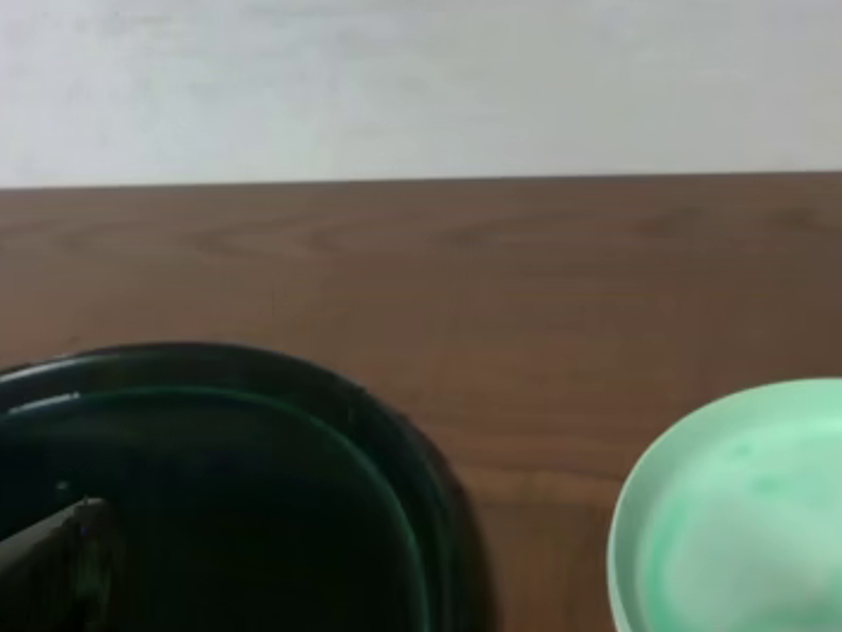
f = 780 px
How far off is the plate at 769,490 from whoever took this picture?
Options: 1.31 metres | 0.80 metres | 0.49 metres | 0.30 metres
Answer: 0.30 metres
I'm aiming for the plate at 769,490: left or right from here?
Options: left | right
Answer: right
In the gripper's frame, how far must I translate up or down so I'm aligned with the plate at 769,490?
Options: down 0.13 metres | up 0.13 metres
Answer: down 0.13 metres
